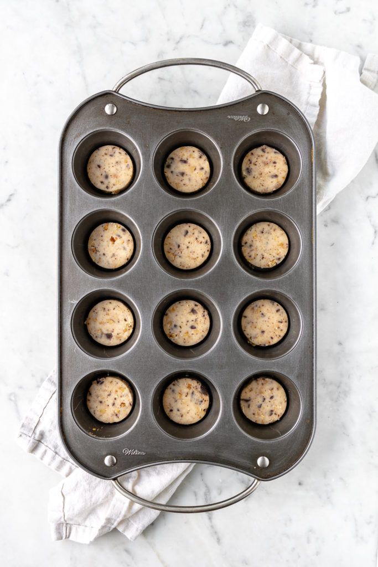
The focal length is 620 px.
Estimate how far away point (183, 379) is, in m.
0.659
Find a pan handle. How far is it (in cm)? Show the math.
Pixel: (186, 63)
Edge pixels: (119, 78), (249, 73)
Size in the image = √((249 − 119)² + (78 − 73)²) = 130 px
True size ≈ 13.3 cm
Depth = focal length × true size / size in the image = 620 × 13.3 / 130 = 63.4 cm
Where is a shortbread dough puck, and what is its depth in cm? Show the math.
Pixel: (186, 401)
Edge pixels: (177, 423), (194, 378)
Size in the image = √((194 − 177)² + (423 − 378)²) = 48 px
True size ≈ 5.1 cm
Depth = focal length × true size / size in the image = 620 × 5.1 / 48 = 65.9 cm
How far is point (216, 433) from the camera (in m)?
0.634
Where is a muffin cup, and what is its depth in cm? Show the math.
Pixel: (187, 141)
Edge pixels: (152, 160), (221, 158)
Size in the image = √((221 − 152)² + (160 − 158)²) = 69 px
True size ≈ 7.2 cm
Depth = focal length × true size / size in the image = 620 × 7.2 / 69 = 64.7 cm
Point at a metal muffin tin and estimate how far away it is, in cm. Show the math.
Pixel: (177, 284)
Edge pixels: (187, 60), (187, 461)
Size in the image = 461 − 60 = 401 px
True size ≈ 41.1 cm
Depth = focal length × true size / size in the image = 620 × 41.1 / 401 = 63.5 cm
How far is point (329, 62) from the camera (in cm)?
69.9
